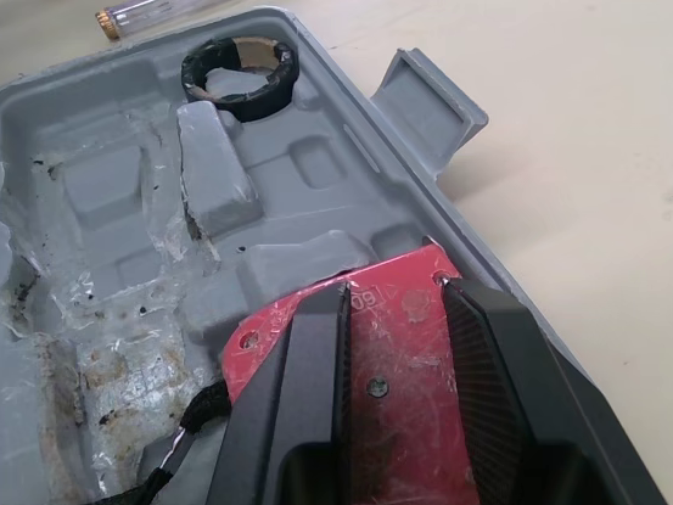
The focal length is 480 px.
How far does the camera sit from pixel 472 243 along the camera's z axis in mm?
113

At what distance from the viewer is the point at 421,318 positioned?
0.10m

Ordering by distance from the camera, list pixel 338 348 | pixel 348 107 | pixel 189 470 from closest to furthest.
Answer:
pixel 338 348
pixel 189 470
pixel 348 107

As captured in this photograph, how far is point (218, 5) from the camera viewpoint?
0.824ft

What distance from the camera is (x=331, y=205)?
0.14 m

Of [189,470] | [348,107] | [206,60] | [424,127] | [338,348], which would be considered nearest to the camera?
[338,348]

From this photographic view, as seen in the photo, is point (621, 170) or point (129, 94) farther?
point (129, 94)

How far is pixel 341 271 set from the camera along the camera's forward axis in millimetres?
121

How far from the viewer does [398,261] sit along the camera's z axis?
0.11 meters

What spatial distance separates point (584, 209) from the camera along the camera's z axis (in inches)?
5.54

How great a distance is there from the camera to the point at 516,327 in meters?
0.07

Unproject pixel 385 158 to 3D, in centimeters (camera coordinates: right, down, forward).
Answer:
(1.4, -2.7, 13.9)

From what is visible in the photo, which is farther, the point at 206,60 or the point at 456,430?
the point at 206,60

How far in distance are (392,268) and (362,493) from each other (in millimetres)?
49

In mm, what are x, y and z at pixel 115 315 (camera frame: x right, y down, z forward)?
(-60, 17, 132)

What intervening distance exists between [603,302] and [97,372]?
0.13 meters

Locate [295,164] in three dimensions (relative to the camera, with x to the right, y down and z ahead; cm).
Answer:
(-1.3, -2.8, 15.5)

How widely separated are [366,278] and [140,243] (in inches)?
2.98

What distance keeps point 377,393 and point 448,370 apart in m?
0.01

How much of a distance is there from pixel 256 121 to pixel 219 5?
0.390ft

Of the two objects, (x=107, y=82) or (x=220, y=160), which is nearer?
(x=220, y=160)

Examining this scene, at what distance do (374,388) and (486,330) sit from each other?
3.1 cm

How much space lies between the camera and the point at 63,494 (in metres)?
0.10
